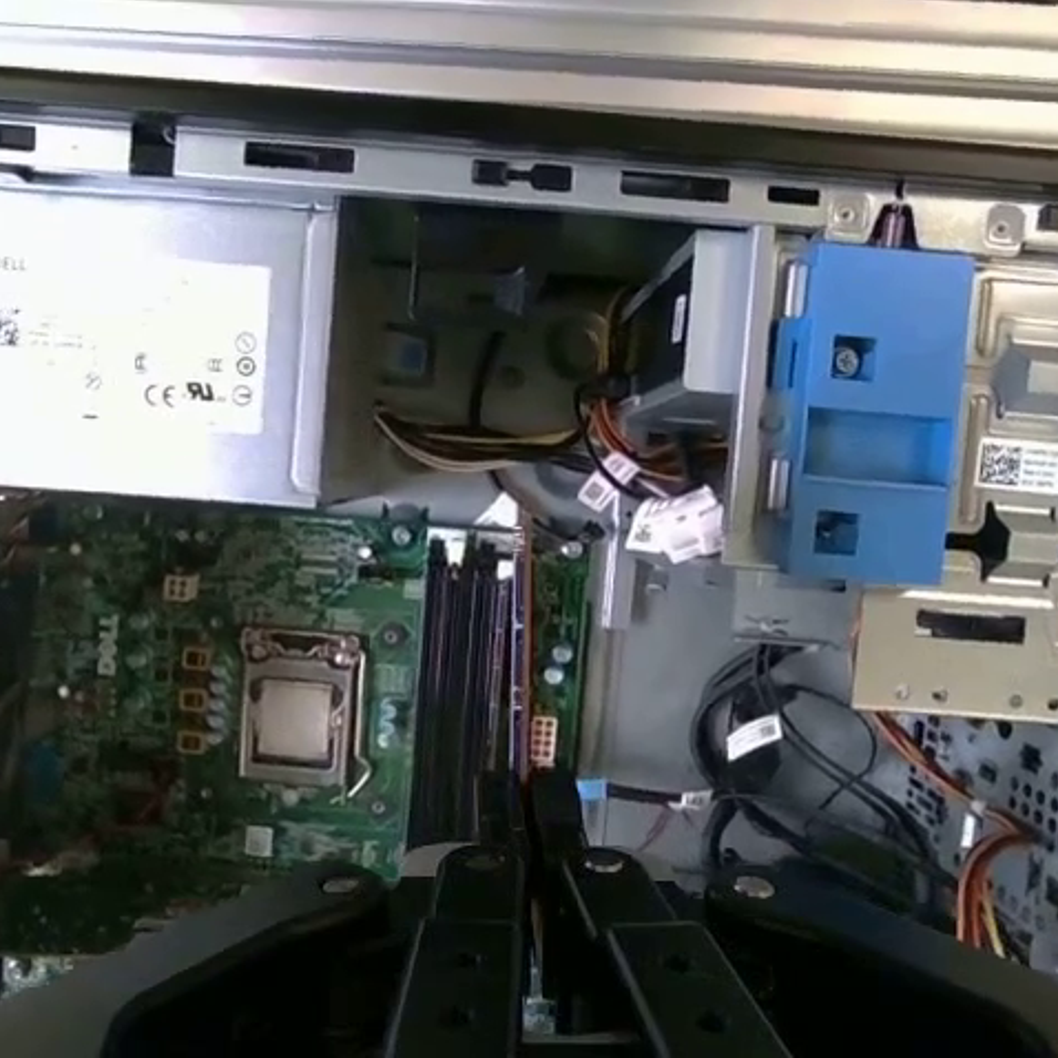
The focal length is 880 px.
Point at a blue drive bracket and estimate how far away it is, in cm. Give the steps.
Position in the image: (864, 406)
Endpoints: (849, 582), (879, 249)
Apparent size = √((879 - 849)² + (582 - 249)²) = 334 px
Real size ≈ 8.2 cm
Depth = focal length × real size / apparent size = 880 × 8.2 / 334 = 21.6 cm
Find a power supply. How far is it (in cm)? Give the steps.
Position in the image: (78, 337)
Endpoints: (72, 491), (92, 197)
Apparent size = √((92 - 72)² + (491 - 197)²) = 295 px
Real size ≈ 7.6 cm
Depth = focal length × real size / apparent size = 880 × 7.6 / 295 = 22.7 cm
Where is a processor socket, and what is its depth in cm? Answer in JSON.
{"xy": [288, 716], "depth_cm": 37.1}
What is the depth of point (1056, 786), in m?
0.288
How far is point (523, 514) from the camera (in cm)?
37.0
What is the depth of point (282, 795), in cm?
37.5
